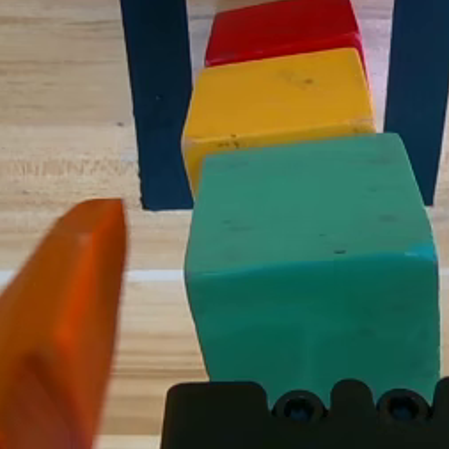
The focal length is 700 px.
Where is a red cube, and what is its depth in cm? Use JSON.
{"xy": [307, 23], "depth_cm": 19.0}
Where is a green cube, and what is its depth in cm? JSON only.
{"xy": [311, 268], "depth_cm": 10.8}
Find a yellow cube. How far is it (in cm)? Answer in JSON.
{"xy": [295, 96], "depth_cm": 15.6}
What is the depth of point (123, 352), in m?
0.28
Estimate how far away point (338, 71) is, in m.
0.16
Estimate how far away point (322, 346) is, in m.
0.12
